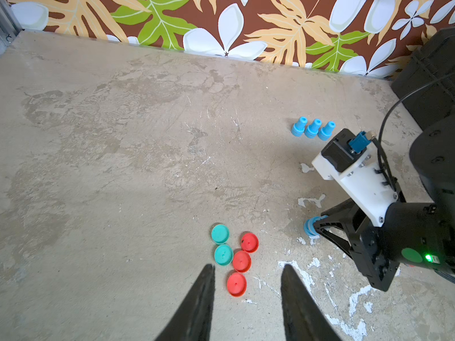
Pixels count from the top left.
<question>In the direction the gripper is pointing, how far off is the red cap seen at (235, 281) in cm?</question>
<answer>10.2 cm</answer>
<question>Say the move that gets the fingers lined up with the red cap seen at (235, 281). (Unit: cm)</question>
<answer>Left 1.8 cm; down 15.5 cm</answer>
